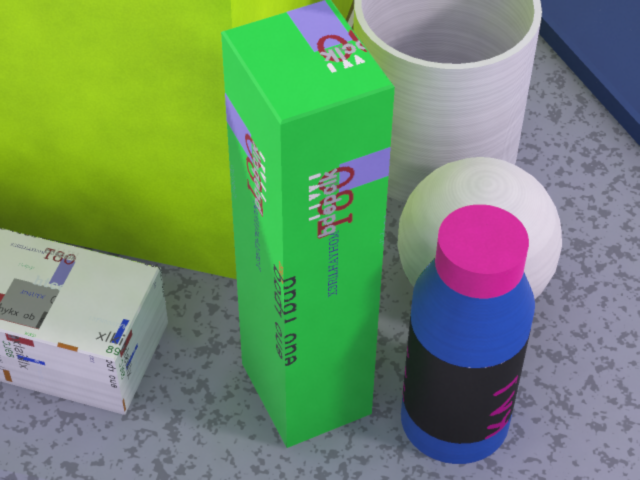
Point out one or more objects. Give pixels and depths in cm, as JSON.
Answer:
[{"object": "bottle", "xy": [468, 336], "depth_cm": 45.1}]

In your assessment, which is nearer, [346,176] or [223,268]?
[346,176]

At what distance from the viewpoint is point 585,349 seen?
21.49 inches

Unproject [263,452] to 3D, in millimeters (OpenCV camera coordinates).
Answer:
(-22, 82, 513)

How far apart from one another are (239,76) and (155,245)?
175 millimetres

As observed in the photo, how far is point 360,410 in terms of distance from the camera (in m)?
0.518

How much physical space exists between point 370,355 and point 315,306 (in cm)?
4.8

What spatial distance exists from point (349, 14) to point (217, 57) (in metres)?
0.218

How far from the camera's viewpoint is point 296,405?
1.621 feet

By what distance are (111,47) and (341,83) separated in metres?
0.124

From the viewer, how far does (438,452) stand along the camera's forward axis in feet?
1.664

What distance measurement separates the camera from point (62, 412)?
1.720 ft

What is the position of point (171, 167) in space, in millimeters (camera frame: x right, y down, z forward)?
(-58, -28, 522)

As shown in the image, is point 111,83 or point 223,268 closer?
point 111,83

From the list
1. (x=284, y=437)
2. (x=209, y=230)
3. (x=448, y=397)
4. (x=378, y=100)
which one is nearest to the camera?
(x=378, y=100)

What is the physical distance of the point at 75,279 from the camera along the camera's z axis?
519 mm

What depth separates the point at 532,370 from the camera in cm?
53.9

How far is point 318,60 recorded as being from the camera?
0.395 metres
